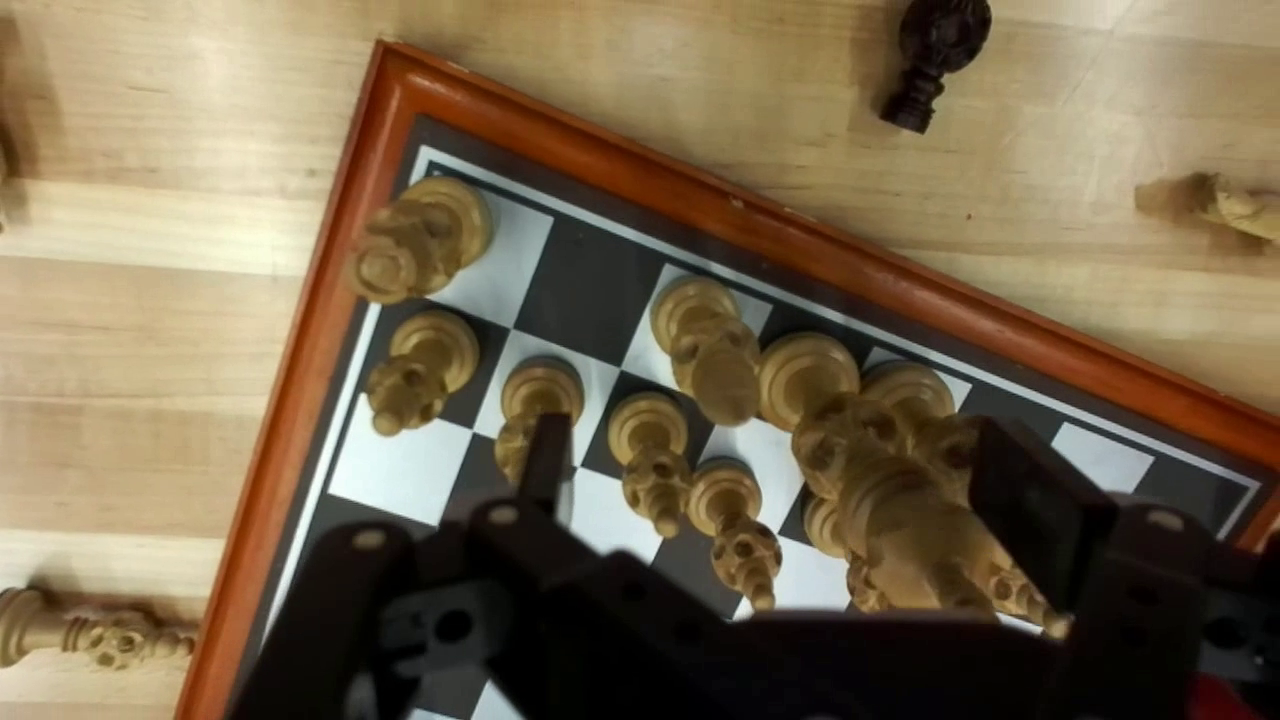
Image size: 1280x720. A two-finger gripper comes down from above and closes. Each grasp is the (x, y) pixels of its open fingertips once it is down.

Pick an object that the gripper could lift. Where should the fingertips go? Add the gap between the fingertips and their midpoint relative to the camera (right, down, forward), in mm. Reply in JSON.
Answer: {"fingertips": [[334, 315], [493, 444]], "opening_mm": 58, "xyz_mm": [-65, 6, 212]}

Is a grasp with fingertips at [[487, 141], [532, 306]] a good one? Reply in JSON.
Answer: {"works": false, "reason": "misses"}

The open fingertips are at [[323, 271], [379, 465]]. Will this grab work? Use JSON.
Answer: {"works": false, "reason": "slips"}

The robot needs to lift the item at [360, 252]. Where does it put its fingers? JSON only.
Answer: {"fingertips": [[305, 209], [520, 278]]}

